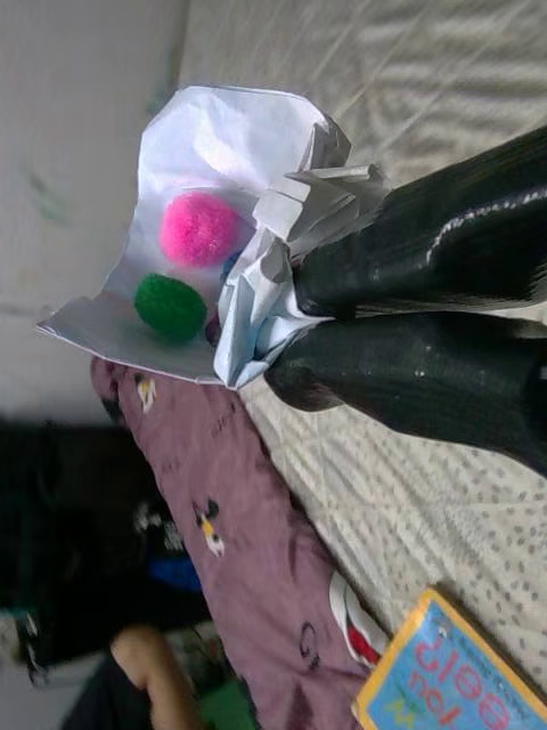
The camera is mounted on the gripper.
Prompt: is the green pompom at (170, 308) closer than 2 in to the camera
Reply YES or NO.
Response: NO.

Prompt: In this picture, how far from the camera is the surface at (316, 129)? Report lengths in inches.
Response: 4.2 in.

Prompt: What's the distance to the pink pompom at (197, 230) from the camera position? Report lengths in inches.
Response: 4.9 in.

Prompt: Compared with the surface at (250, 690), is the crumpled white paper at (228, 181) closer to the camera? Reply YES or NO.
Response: YES.

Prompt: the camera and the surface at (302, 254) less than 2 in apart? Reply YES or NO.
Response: NO.

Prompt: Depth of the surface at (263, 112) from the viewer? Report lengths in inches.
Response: 4.6 in.

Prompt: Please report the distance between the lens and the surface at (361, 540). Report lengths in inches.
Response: 21.8 in.

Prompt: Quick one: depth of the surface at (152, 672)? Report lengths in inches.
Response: 43.1 in.

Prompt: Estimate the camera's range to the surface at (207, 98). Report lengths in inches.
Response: 5.0 in.

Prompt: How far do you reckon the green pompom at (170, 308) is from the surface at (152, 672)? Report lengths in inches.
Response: 49.1 in.

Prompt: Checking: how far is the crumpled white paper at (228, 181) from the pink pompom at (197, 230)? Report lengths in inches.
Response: 0.7 in.

